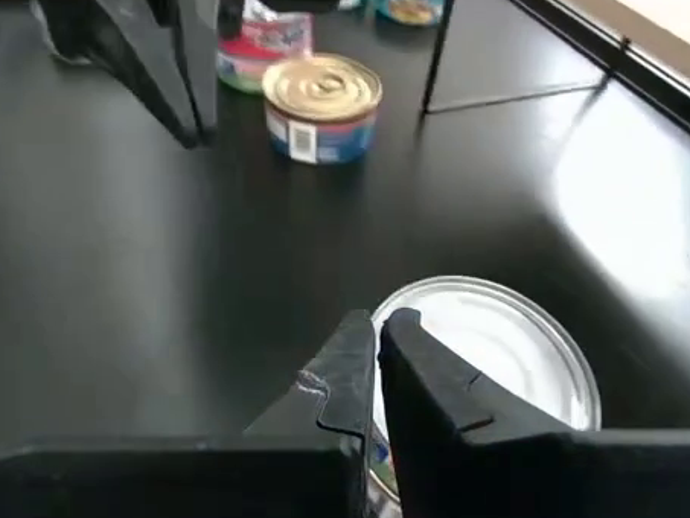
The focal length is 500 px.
Q: How far away does point column 462, row 121 sit from the point where this was shot?
A: About 16.3in
Q: How far from the camera would you say point column 81, row 367 is?
A: About 9.6in
Q: If you measured from the camera, would point column 72, row 224 or point column 102, row 352 be closer?
A: Point column 102, row 352
Q: When you look at this photo, can you tell me which of the two, point column 453, row 31 or point column 471, row 154, is positioned farther away from the camera that took it?
A: Point column 453, row 31
Q: Let me know the depth of point column 492, row 162.
A: About 15.0in
Q: How far apart are point column 72, row 224 and point column 462, row 121 in real space, point to point?
A: About 12.0in
